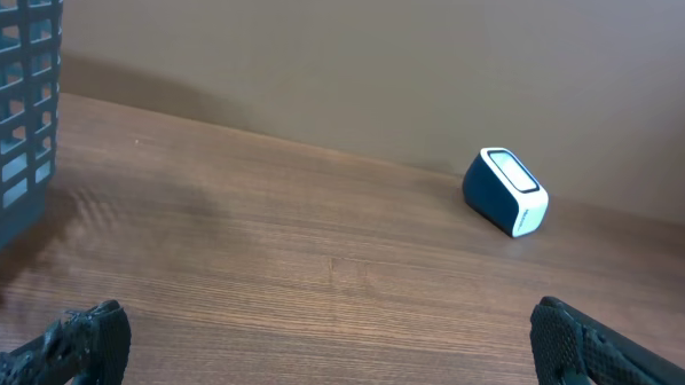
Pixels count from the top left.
Input: Give the depth of the surface at (652,331) relative to the camera.
Output: 437 millimeters
Input: Compute the depth of the surface at (478,177) in camera coordinates.
Output: 557 millimeters
Input: How much distance separates the camera from the surface at (304,266)?
Output: 371 millimeters
Input: Please identify which of the surface at (87,301) and the surface at (600,366) is nearest the camera.
Output: The surface at (600,366)
